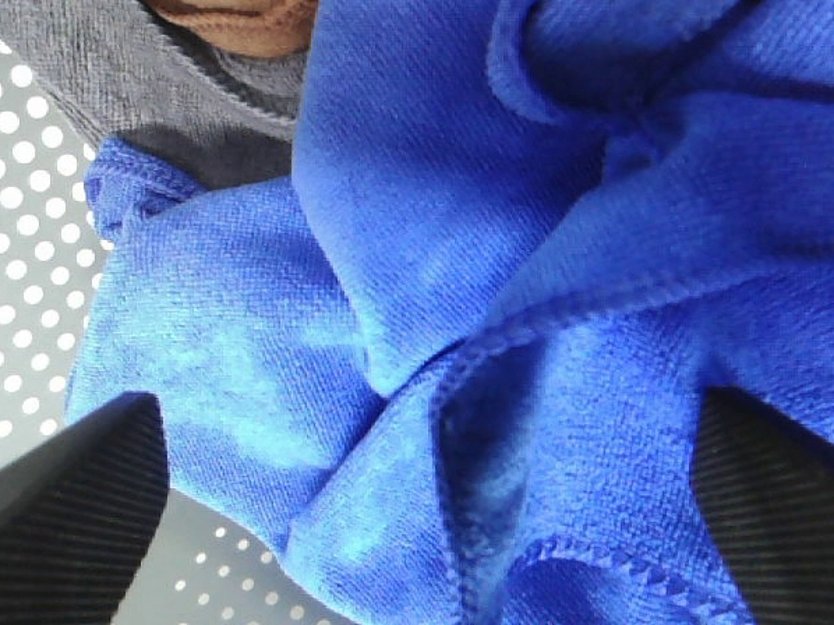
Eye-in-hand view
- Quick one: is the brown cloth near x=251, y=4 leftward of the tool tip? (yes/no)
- Yes.
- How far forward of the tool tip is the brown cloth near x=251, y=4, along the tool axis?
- 0.060m.
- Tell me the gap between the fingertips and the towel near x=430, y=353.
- 0.036m.
